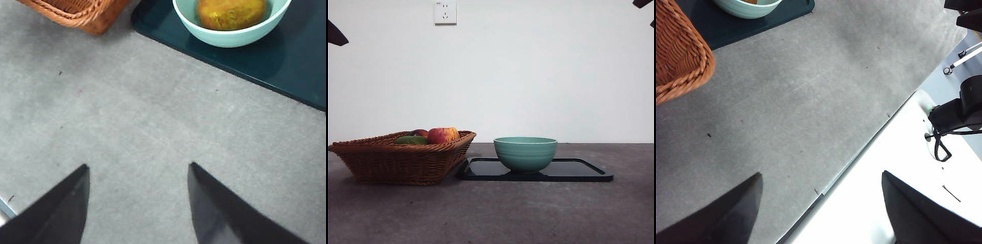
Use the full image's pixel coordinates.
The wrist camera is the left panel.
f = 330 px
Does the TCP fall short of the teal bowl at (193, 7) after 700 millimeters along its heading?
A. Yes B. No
B
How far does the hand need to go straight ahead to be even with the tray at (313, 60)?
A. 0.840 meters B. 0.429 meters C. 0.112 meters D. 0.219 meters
D
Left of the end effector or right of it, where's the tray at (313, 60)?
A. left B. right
B
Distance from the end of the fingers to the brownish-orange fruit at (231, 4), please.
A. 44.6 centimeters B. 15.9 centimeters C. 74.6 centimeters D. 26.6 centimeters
D
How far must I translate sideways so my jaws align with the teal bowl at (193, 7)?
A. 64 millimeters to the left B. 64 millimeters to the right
B
